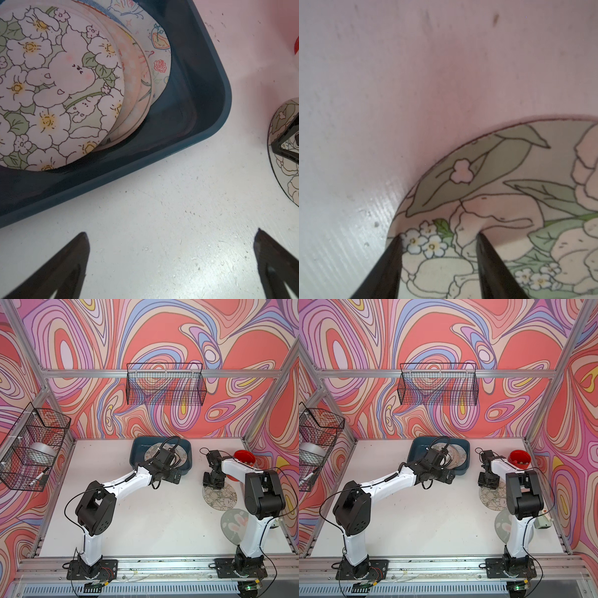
1. Estimate how far the dark teal storage box at (x=213, y=103) sits to the left or right of the gripper tips.
(1) 51 mm to the right
(2) 51 mm to the left
(1) 51 mm to the right
2. Guess how far the dark teal storage box at (x=213, y=103) is from the lens.
(1) 84 mm
(2) 194 mm
(3) 128 mm
(4) 56 mm
(2) 194 mm
3. What's the image-vertical offset of the dark teal storage box at (x=213, y=103) from the gripper's line in the wrist camera?
(1) 43 mm up
(2) 43 mm down
(1) 43 mm up
